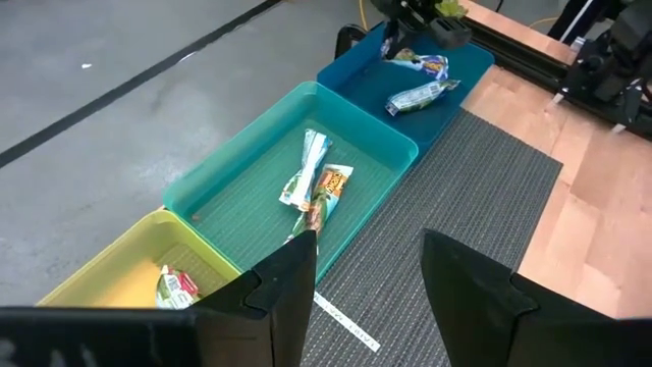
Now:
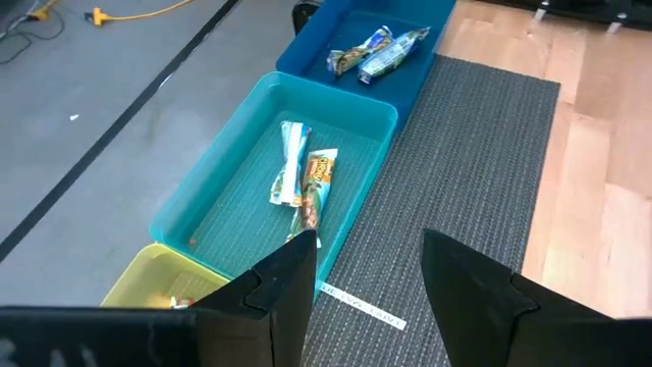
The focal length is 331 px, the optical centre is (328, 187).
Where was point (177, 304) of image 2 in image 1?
[168, 273]
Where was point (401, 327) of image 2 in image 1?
[375, 349]
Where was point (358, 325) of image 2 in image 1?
[334, 337]
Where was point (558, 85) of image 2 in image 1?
[561, 165]
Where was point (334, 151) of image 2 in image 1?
[349, 169]
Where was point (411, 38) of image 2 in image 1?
[441, 85]
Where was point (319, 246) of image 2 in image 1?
[317, 253]
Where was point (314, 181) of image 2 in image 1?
[325, 192]
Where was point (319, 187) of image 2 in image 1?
[328, 198]
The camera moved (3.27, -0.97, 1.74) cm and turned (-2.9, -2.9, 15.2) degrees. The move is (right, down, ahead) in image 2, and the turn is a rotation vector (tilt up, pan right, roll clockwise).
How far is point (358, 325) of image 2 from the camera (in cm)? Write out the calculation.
Same point in image 1: (334, 337)
Lens distortion: small
Without the rotation = (334, 337) rotated by (2.9, 2.9, -15.2) degrees = (387, 309)
Parallax in x = 387 - 358 = 29 px
Pixels from centre = 387 - 328 = 59 px
Depth = (focal length * move right - pixels from centre * move ahead) / parallax = (331 * 3.27 - 59 * 1.74) / 29 = (1082.37 - 102.66) / 29 = 979.71 / 29 = 33.8 cm
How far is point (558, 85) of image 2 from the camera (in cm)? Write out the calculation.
Same point in image 1: (561, 165)
Lens distortion: small
Without the rotation = (561, 165) rotated by (2.9, 2.9, -15.2) degrees = (572, 82)
Parallax in x = 572 - 558 = 14 px
Pixels from centre = 572 - 328 = 244 px
Depth = (focal length * move right - pixels from centre * move ahead) / parallax = (331 * 3.27 - 244 * 1.74) / 14 = (1082.37 - 424.56) / 14 = 657.81 / 14 = 47.0 cm
